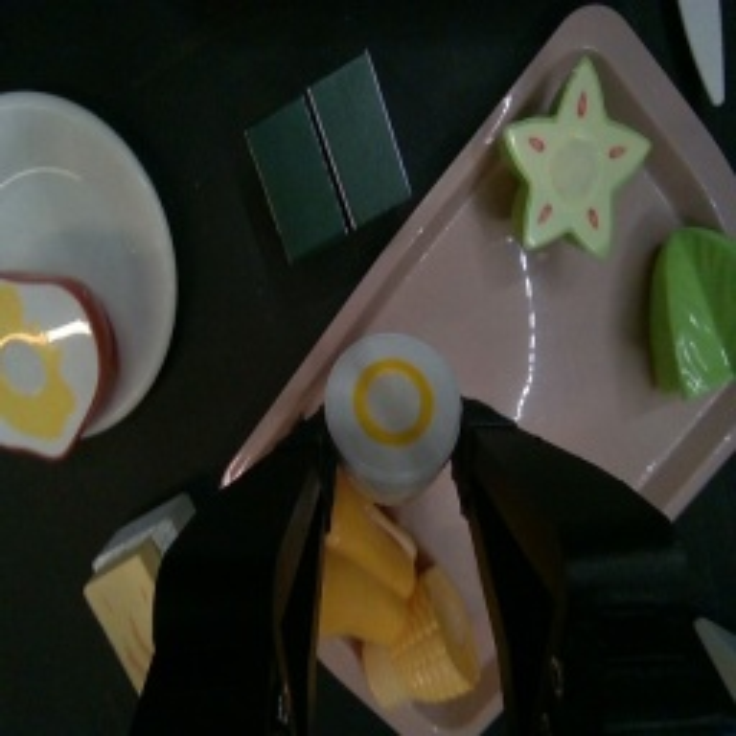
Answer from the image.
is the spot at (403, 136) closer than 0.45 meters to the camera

yep

